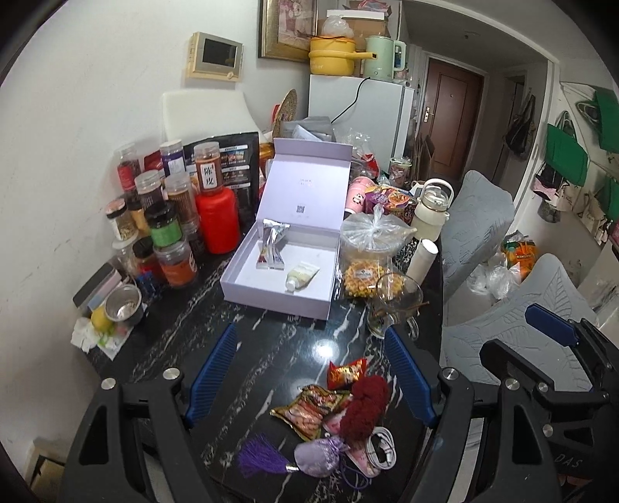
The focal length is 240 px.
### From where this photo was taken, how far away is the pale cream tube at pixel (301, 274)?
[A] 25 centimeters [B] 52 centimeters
[B] 52 centimeters

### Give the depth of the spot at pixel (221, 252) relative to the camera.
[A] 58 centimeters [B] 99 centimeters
[A] 58 centimeters

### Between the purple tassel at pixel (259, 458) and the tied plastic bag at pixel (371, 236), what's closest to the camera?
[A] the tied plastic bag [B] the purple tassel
[B] the purple tassel

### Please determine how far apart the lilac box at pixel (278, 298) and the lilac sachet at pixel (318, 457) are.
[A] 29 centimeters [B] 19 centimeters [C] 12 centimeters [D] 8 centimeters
[A] 29 centimeters

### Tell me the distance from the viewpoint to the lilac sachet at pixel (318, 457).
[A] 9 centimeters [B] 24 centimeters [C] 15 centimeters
[B] 24 centimeters

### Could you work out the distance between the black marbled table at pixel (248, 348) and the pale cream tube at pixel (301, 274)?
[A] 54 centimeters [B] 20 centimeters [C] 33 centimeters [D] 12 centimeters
[B] 20 centimeters

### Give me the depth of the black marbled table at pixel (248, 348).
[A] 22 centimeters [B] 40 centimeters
[B] 40 centimeters

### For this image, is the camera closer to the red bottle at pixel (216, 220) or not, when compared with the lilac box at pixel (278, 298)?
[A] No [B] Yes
[A] No

